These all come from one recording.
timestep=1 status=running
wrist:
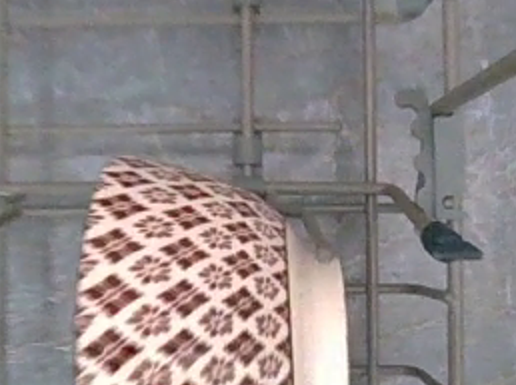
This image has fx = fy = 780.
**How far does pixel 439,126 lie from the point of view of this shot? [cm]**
23.6

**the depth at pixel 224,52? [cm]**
31.9

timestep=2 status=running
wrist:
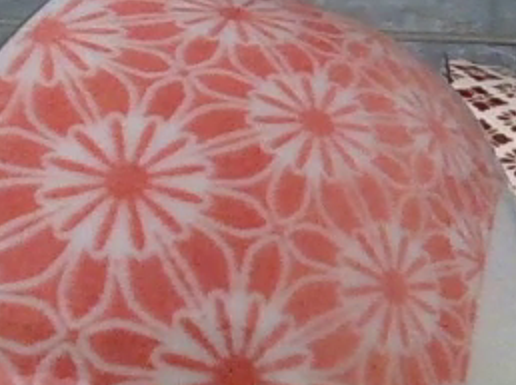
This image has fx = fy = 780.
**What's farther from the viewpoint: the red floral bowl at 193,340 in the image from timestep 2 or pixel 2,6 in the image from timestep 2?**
pixel 2,6 in the image from timestep 2

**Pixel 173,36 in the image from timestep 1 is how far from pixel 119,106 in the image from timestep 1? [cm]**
3.6

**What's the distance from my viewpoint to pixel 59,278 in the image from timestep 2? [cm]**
6.0

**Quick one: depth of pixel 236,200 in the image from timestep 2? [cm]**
6.4

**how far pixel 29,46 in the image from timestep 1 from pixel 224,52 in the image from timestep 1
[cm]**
7.9

